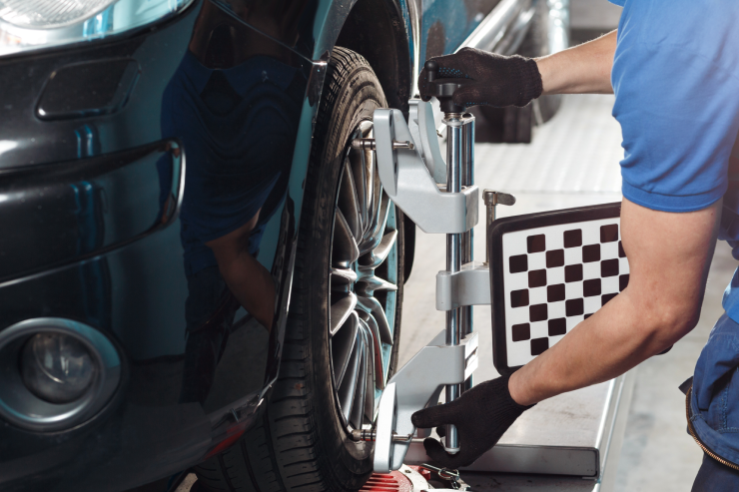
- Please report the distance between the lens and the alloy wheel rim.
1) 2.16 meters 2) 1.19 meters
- 1
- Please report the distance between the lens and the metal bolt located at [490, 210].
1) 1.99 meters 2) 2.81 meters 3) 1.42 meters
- 1
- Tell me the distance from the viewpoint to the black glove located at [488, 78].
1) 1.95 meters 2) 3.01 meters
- 1
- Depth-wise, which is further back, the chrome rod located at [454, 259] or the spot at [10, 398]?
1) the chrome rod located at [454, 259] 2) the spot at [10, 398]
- 1
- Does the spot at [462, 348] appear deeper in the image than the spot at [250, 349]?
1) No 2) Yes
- 2
